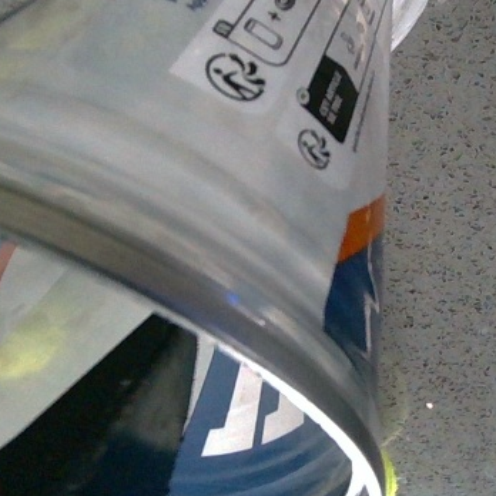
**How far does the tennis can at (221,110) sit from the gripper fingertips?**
4.7 centimetres

